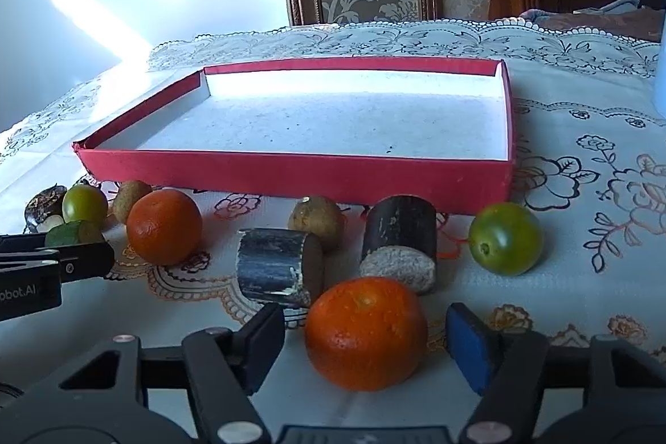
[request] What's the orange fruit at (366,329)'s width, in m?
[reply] 0.044 m
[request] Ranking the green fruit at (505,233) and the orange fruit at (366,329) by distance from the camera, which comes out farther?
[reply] the green fruit
